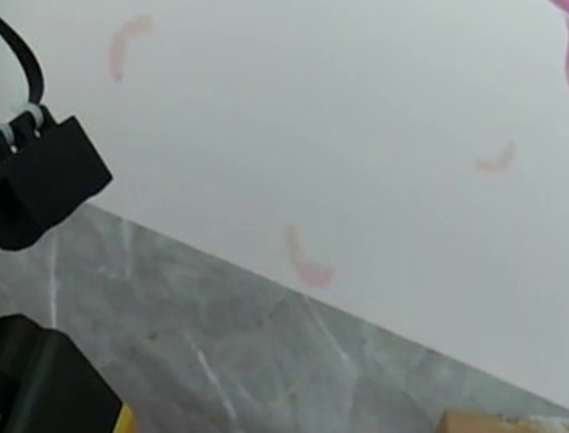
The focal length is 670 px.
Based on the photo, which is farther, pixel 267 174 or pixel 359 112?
pixel 267 174

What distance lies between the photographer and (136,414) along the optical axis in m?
0.455

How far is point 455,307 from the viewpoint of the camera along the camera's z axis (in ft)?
1.878

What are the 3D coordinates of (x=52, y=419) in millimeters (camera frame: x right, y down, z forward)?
(-70, 62, 191)

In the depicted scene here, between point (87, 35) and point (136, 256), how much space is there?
223 millimetres

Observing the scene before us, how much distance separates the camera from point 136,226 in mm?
670

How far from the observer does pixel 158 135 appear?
630 mm

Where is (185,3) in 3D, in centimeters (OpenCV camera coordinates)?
(-8.3, -19.0, 57.1)

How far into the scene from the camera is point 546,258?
1.718ft

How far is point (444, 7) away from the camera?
1.606 ft

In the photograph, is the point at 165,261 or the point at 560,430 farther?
the point at 165,261

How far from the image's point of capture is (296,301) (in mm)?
615

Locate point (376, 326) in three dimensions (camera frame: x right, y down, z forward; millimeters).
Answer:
(86, 99, 608)

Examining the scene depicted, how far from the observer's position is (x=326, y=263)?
610 millimetres

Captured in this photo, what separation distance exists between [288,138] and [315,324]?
165 mm

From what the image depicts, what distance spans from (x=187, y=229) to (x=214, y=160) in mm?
82

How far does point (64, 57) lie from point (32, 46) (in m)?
0.043

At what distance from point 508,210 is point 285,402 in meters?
0.236

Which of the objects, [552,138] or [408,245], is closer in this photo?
[552,138]

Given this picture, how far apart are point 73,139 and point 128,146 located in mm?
413

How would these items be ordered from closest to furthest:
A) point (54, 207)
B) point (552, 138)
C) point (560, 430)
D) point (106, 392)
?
point (106, 392), point (54, 207), point (560, 430), point (552, 138)

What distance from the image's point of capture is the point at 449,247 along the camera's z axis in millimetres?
556

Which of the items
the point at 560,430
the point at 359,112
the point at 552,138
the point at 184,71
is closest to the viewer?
the point at 560,430
